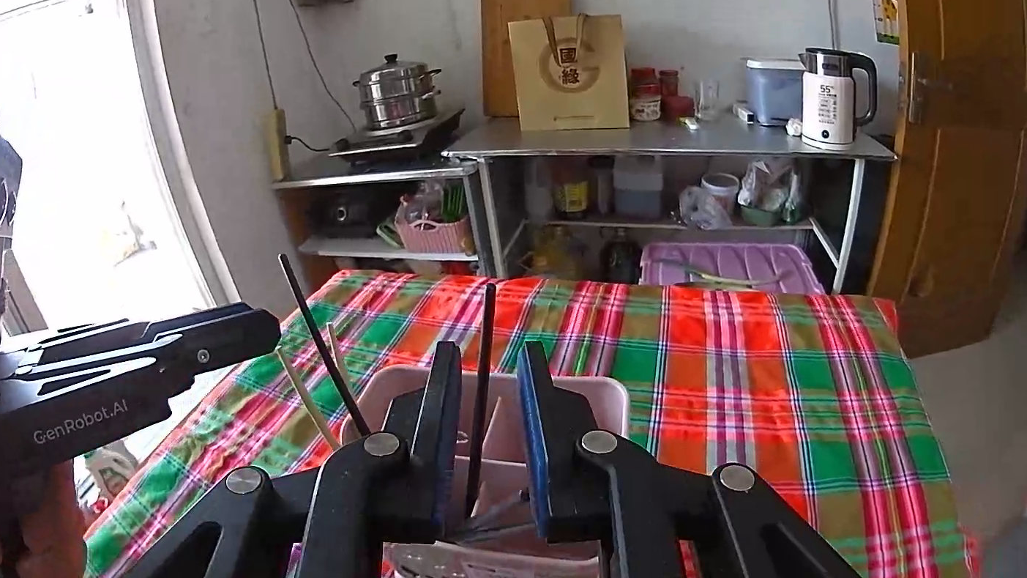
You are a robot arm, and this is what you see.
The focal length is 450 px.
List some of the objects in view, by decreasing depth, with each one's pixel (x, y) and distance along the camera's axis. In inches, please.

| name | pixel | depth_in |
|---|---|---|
| clear plastic container | [539, 195] | 57.8 |
| clear plastic container | [601, 168] | 54.8 |
| clear plastic container | [638, 180] | 52.7 |
| pink plastic basket | [426, 236] | 50.7 |
| red lidded jar | [638, 76] | 49.9 |
| red lidded jar | [668, 79] | 49.7 |
| purple plastic crate | [662, 264] | 49.3 |
| beige paper bag | [569, 72] | 45.0 |
| clear plastic container | [774, 86] | 39.4 |
| white electric kettle | [830, 121] | 31.2 |

